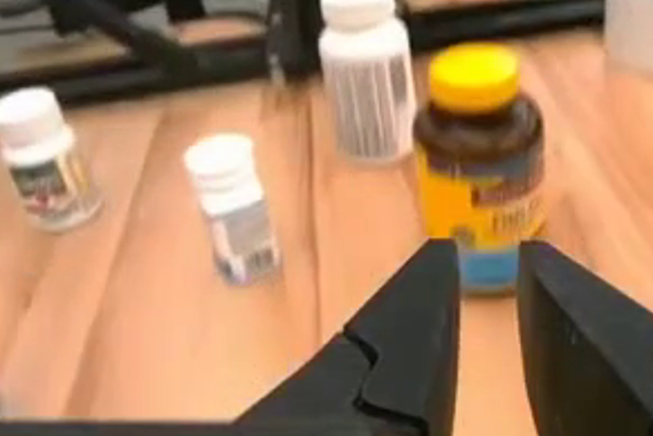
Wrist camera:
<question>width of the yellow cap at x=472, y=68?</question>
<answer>approx. 4.5 cm</answer>
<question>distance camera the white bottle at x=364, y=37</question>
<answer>approx. 50.4 cm</answer>
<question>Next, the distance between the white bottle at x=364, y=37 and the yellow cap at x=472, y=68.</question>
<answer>approx. 14.9 cm</answer>
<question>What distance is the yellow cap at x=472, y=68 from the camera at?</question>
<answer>approx. 37.5 cm</answer>
